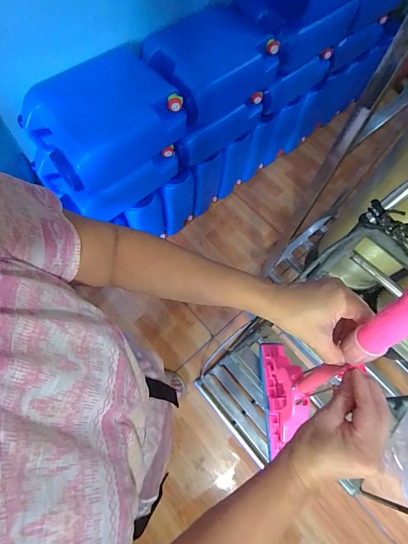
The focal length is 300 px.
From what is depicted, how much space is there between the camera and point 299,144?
6.220 ft

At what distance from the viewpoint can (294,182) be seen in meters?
1.85

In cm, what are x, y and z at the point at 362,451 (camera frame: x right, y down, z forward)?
(14.5, 16.3, 28.9)

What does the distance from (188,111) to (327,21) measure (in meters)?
0.70

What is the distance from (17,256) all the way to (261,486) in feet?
1.04

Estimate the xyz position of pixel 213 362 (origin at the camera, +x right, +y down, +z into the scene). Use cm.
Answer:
(4.2, 39.0, 134.6)

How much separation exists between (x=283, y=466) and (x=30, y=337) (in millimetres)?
274

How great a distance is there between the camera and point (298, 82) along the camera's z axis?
1326 millimetres

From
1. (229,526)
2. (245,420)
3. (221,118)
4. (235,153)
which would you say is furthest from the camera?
(235,153)

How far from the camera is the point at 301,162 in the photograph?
5.908ft

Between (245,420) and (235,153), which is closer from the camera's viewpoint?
(245,420)

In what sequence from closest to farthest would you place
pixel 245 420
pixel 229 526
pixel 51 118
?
1. pixel 229 526
2. pixel 51 118
3. pixel 245 420

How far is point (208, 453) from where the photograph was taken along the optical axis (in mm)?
1220

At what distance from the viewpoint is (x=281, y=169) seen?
187.6 cm

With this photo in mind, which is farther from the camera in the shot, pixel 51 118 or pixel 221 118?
pixel 221 118

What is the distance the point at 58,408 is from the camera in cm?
23.5

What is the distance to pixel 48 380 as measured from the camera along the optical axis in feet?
0.73

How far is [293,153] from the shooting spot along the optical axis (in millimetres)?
1845

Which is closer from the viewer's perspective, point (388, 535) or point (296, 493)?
point (296, 493)

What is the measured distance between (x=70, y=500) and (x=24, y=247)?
188mm

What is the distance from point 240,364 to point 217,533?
0.50 metres

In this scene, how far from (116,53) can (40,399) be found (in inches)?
43.68

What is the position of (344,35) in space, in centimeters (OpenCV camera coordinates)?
(62.8, -105.9, 131.0)
